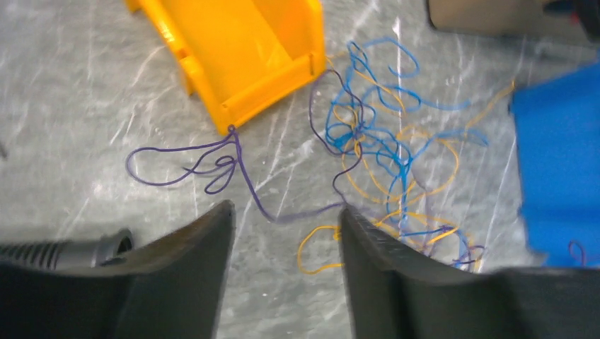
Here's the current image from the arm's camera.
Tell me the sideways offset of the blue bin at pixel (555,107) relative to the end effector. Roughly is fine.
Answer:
30 centimeters right
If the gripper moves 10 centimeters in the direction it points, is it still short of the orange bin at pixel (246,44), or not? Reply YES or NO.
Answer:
YES
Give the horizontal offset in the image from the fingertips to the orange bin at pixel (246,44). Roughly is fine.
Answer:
5 centimeters left
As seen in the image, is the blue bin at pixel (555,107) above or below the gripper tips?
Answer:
above
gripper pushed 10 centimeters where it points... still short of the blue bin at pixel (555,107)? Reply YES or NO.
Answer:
YES
